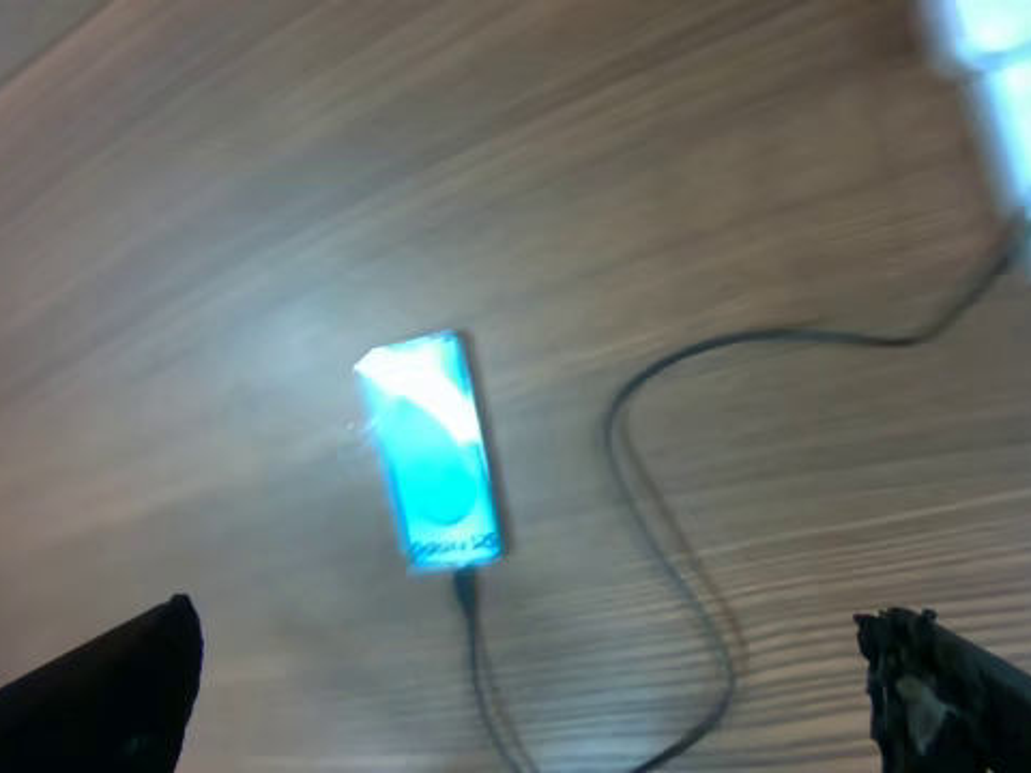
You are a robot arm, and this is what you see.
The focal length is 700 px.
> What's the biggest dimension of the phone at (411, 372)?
14.8 centimeters.
